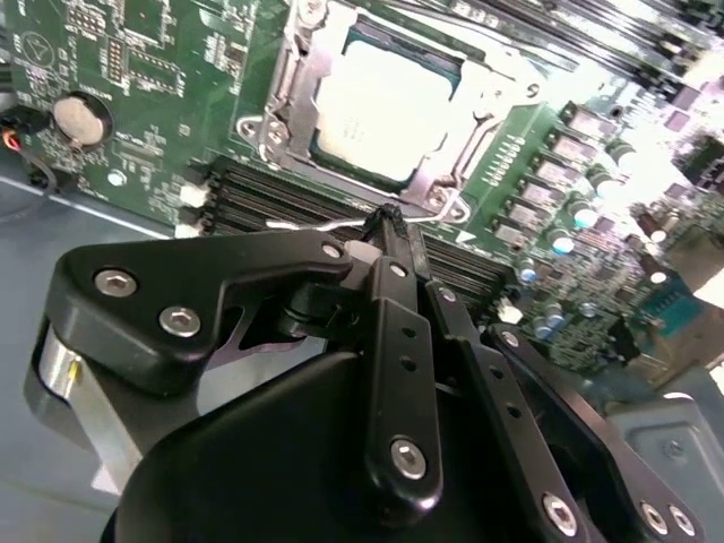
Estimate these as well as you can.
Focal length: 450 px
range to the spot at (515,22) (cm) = 14.8
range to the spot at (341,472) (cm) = 6.6
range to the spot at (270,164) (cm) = 18.7
